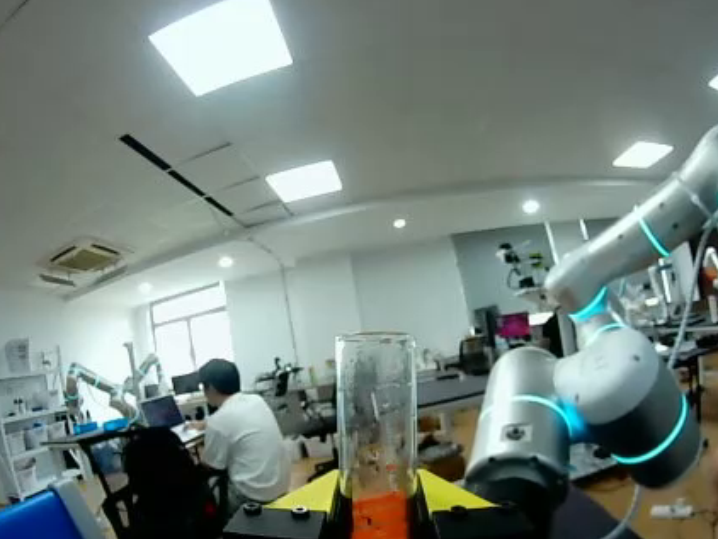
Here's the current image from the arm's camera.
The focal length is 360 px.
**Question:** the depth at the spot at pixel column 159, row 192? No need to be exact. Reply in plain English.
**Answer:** The spot at pixel column 159, row 192 sits about 2.7 metres away.

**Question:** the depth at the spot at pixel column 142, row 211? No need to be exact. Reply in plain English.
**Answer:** The spot at pixel column 142, row 211 sits about 2.9 metres away.

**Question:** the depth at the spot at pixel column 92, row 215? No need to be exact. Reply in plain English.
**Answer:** The spot at pixel column 92, row 215 sits about 2.6 metres away.

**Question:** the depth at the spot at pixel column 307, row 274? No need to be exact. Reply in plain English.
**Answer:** The spot at pixel column 307, row 274 sits about 5.3 metres away.

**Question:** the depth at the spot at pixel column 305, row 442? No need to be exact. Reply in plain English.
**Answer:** The spot at pixel column 305, row 442 sits about 3.5 metres away.

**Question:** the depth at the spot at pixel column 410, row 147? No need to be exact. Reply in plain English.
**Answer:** The spot at pixel column 410, row 147 sits about 3.0 metres away.

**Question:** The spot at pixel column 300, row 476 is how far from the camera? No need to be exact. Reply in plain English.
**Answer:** Somewhere near 2.8 metres.

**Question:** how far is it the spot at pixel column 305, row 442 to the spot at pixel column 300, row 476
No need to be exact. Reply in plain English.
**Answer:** The distance is about 0.8 metres.

